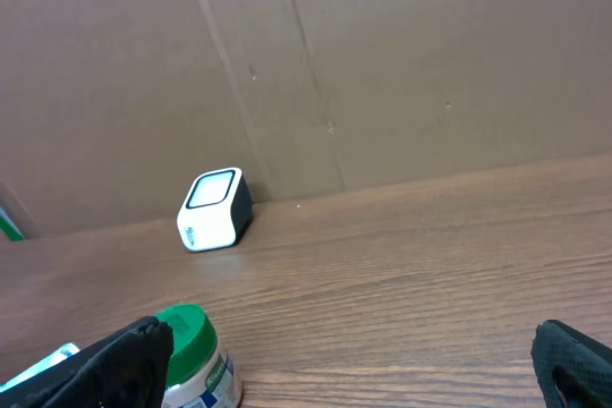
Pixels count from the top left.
The green-lidded jar stays where it is. Does the white barcode scanner need to move up or down in the image to get there? -> Down
In the robot's view, is the white barcode scanner wider than 9.2 cm? -> Yes
which direction in depth does the white barcode scanner travel to get to the green-lidded jar: farther from the camera or closer to it? -> Closer
Does the green-lidded jar have to shift right or left so it's in the horizontal middle of the photo? -> Right
